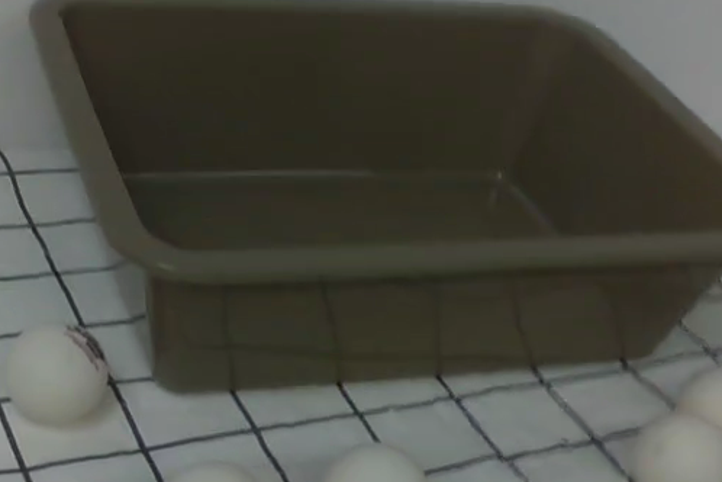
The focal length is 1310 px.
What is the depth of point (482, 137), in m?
0.721
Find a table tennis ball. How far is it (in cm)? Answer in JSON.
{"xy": [51, 369], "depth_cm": 49.5}
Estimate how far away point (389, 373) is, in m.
0.569
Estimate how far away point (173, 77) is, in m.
0.643
